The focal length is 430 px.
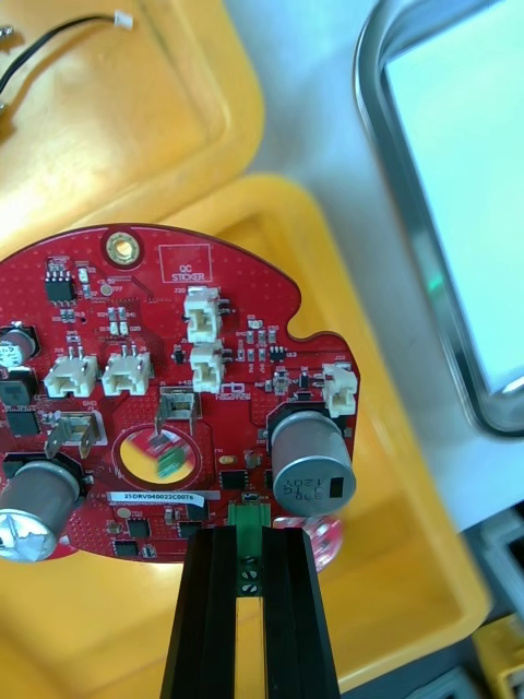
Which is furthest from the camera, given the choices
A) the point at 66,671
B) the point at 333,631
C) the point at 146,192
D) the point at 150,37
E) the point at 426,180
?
the point at 66,671

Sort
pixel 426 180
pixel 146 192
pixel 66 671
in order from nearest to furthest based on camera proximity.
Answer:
pixel 146 192 < pixel 426 180 < pixel 66 671

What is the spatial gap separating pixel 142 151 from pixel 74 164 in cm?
3.5

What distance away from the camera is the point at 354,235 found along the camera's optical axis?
247 millimetres

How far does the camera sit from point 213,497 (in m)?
0.111

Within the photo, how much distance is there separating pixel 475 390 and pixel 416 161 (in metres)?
0.140

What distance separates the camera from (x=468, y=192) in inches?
9.51

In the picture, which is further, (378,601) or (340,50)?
(378,601)

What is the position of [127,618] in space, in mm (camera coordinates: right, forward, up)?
(-94, 319, -210)

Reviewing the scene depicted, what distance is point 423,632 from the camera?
0.269m

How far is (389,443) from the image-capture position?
21.5cm

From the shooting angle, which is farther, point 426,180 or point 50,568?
point 50,568

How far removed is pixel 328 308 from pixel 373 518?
0.199 m

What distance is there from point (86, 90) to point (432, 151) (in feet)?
0.598

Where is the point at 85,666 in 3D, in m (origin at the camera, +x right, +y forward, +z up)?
(-0.130, 0.332, -0.257)

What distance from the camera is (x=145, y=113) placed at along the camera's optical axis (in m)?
0.213

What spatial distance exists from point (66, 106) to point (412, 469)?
252 millimetres

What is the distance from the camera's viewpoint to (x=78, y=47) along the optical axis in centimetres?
20.1

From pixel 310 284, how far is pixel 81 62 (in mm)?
154

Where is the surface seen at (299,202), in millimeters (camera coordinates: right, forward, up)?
(19, 172, 55)

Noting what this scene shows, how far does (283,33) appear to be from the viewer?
21.0cm

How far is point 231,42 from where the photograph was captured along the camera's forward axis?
0.151 m

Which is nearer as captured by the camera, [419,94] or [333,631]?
[419,94]
